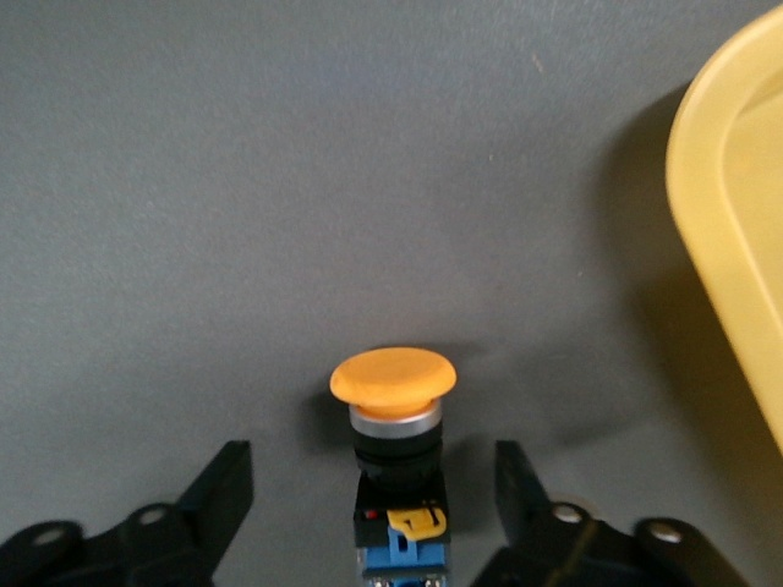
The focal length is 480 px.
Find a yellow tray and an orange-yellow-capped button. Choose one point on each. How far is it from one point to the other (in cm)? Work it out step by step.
Yellow tray: pixel (724, 202), depth: about 12.4 cm
Orange-yellow-capped button: pixel (395, 382), depth: about 14.1 cm
Gap across the image: about 10.1 cm
Depth gap = 14.1 - 12.4 = 1.7 cm
Distance = sqrt(gap across the image^2 + depth gap^2) = sqrt(10.1^2 + 1.7^2) = 10.2 cm
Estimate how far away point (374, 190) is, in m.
0.16
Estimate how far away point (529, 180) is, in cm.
15.6
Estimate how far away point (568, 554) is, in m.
0.09
